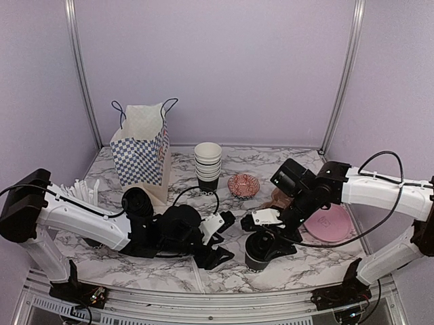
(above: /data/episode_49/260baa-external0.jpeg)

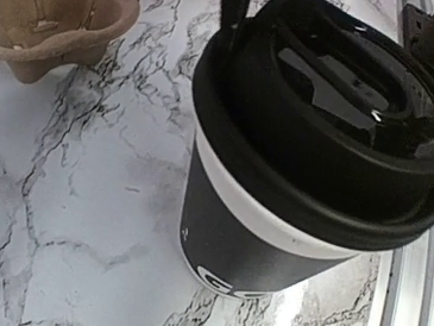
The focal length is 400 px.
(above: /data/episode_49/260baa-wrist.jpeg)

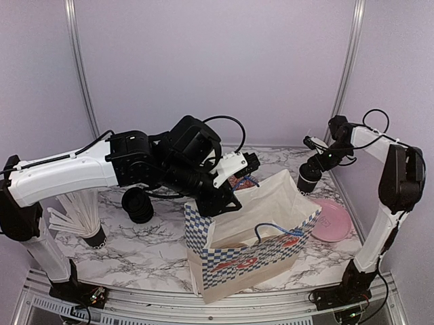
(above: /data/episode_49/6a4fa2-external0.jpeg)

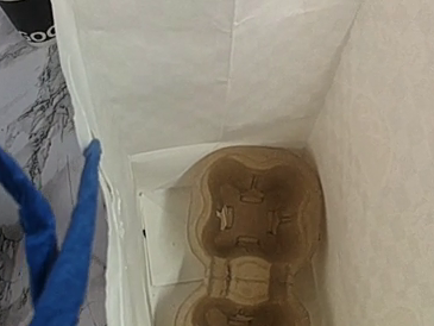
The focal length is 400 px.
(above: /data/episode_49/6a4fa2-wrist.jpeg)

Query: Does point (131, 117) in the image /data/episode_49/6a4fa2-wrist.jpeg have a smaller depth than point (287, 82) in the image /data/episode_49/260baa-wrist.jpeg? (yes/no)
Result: No
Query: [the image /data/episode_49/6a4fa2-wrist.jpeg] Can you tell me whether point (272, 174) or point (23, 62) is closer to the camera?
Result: point (272, 174)
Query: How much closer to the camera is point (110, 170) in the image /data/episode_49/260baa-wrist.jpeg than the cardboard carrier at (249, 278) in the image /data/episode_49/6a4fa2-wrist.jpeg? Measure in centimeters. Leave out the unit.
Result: 5.8
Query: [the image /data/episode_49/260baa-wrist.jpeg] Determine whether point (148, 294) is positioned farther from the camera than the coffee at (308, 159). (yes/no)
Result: Yes
